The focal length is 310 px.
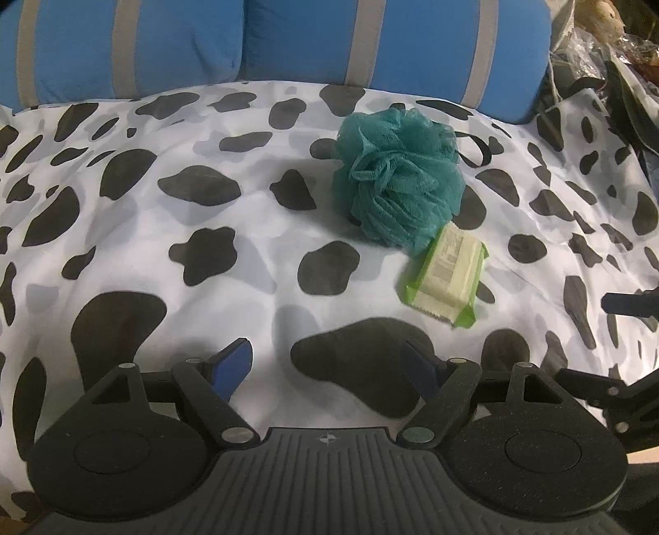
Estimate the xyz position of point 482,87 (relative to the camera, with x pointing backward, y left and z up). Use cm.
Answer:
(-43.9, -29.0, 35.0)

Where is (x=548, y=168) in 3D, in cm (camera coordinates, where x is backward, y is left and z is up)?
(-42.9, -40.5, 19.5)

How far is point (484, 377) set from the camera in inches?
3.44

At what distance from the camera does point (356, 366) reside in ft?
0.651

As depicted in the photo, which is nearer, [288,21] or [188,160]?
[188,160]

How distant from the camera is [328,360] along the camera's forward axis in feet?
0.650

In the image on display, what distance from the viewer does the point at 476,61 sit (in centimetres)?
40.2

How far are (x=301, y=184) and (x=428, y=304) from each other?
170 mm

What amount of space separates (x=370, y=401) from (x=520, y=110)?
0.635 meters

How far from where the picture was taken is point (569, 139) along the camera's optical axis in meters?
0.429

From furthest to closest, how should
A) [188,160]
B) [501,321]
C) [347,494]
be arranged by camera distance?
[188,160], [501,321], [347,494]

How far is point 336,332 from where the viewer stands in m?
0.213

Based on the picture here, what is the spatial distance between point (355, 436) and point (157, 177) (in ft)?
0.983

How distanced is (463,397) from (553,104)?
67.9 centimetres

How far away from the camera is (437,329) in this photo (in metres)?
0.230

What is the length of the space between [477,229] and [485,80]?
360 millimetres

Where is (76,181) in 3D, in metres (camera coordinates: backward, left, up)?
(-0.250, 0.287, 0.107)

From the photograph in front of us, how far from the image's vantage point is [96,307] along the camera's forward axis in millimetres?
181

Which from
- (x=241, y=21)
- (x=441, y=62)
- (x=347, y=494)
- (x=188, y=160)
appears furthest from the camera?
(x=441, y=62)

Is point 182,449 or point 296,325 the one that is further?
point 296,325

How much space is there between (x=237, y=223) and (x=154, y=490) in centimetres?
23.8

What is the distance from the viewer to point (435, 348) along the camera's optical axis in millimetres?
221
